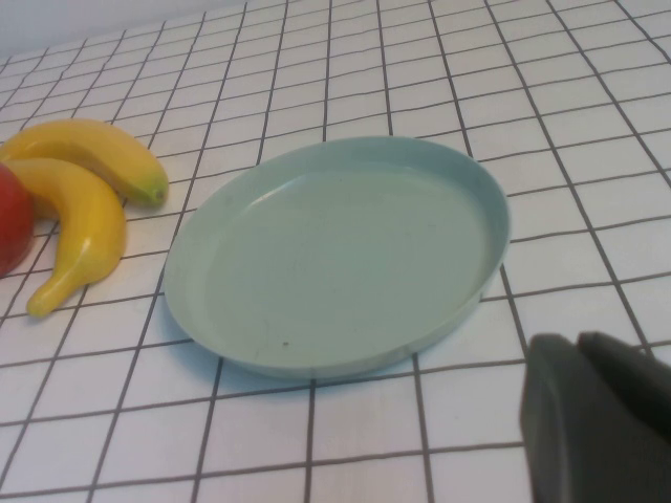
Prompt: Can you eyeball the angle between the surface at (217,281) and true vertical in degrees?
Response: 89°.

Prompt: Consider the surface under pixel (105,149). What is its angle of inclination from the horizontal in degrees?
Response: 12°.

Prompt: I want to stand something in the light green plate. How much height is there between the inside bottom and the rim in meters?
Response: 0.014 m.

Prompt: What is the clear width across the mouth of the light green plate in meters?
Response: 0.176 m.

